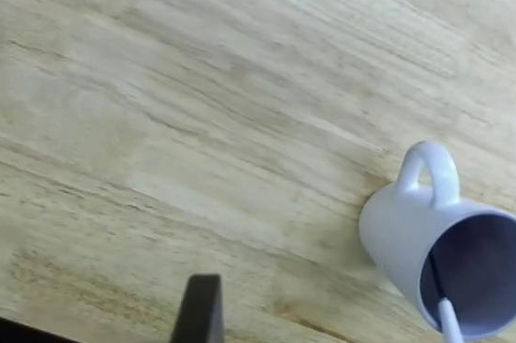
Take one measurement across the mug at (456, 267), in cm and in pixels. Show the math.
True size ≈ 13.6 cm
Edge pixels: (377, 191), (513, 322)
Apparent size = √((513 − 377)² + (322 − 191)²) = 189 px
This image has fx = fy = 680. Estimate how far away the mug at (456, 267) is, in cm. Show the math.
Distance from the camera = focal length × true size ÷ apparent size = 680 × 13.6 ÷ 189 = 48.9 cm
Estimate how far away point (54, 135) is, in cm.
46.2
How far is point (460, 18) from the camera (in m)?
0.506
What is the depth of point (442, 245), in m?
0.527
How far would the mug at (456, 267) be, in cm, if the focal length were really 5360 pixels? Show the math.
Distance from the camera = focal length × true size ÷ apparent size = 5360 × 13.6 ÷ 189 = 385.7 cm
